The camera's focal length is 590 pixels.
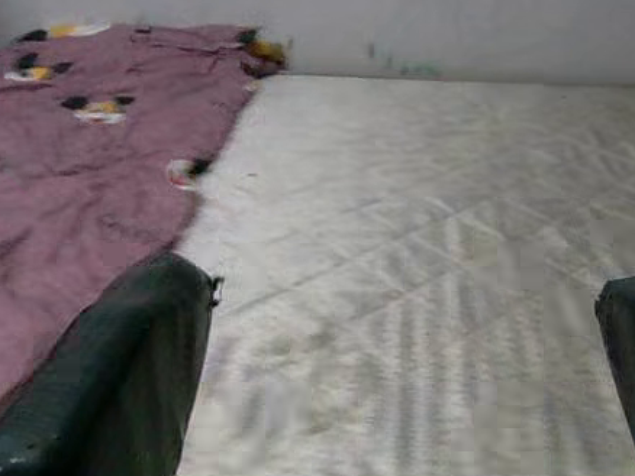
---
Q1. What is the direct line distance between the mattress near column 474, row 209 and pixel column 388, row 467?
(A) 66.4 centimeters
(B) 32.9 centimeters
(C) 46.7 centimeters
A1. (C) 46.7 centimeters

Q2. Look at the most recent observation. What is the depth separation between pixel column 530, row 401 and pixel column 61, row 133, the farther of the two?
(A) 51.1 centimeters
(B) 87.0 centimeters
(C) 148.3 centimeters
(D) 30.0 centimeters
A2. (A) 51.1 centimeters

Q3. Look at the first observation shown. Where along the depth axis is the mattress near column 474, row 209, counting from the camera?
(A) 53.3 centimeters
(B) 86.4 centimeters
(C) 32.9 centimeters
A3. (B) 86.4 centimeters

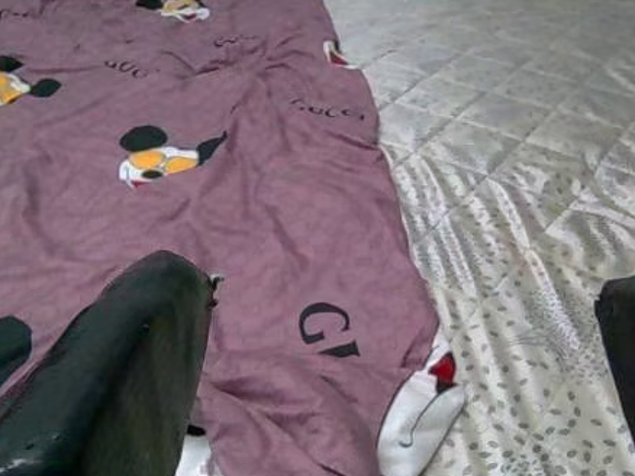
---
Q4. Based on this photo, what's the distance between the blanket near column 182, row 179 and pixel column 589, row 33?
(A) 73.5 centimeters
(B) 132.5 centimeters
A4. (A) 73.5 centimeters

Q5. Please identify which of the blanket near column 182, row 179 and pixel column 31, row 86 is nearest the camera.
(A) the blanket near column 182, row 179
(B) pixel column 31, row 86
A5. (A) the blanket near column 182, row 179

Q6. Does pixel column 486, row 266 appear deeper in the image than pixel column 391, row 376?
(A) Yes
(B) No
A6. (A) Yes

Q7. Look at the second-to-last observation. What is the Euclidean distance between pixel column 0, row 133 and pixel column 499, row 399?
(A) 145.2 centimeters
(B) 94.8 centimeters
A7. (B) 94.8 centimeters

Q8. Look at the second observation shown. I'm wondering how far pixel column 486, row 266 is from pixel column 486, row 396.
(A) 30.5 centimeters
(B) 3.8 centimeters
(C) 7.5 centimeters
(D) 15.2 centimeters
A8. (D) 15.2 centimeters

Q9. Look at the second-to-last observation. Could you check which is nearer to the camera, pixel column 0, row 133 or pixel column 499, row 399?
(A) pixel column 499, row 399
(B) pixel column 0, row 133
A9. (A) pixel column 499, row 399

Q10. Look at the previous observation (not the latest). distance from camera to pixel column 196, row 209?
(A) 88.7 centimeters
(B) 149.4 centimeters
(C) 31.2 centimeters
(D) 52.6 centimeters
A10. (A) 88.7 centimeters

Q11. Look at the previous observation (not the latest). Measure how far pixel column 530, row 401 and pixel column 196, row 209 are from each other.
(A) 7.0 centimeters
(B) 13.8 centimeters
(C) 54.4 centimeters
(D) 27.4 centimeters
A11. (C) 54.4 centimeters

